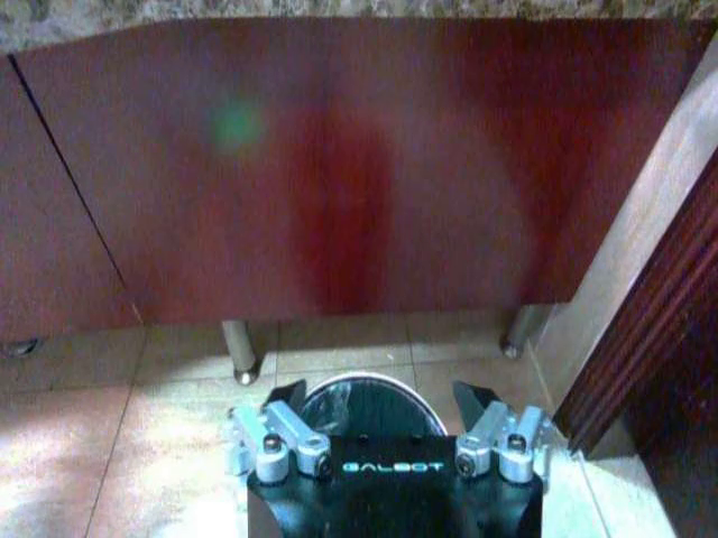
<question>At what distance from the camera does the surface at (x=250, y=168) appear?</question>
<answer>43.2 cm</answer>
<question>Can you tell how far the surface at (x=406, y=54) is from the camera?</question>
<answer>37.8 cm</answer>
<question>Let me check the distance from the surface at (x=636, y=149) to the surface at (x=250, y=168).</question>
<answer>49.3 cm</answer>
<question>Can you tell how far the surface at (x=194, y=61) is from the camera?</question>
<answer>36.3 cm</answer>
<question>the depth at the surface at (x=144, y=233)?</question>
<answer>46.7 cm</answer>
